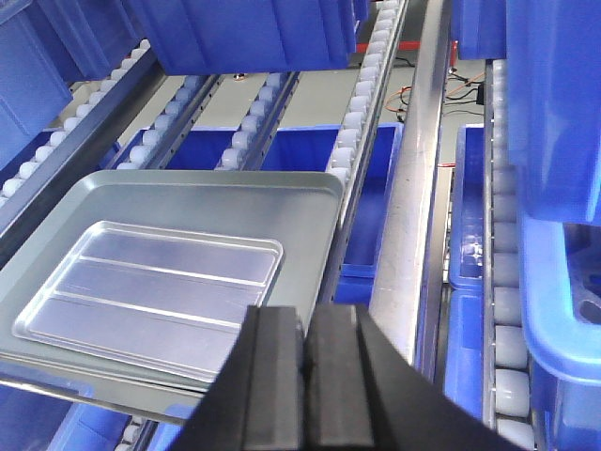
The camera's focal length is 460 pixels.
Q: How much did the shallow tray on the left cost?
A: Can't tell from the photo.
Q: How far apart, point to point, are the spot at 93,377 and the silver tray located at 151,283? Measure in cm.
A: 9.7 centimeters.
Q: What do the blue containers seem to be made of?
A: They seem to be made of plastic.
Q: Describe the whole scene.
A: A shallow grey tray sits on a rack fitted with rows of small white rollers on metal rails. Blue containers are around it at the top and right, and more blue shows through the gaps between the rails. The dark gripper reaches in from the bottom of the view, and some thin wires are visible near the top.
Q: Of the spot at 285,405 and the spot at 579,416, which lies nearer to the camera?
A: The spot at 285,405.
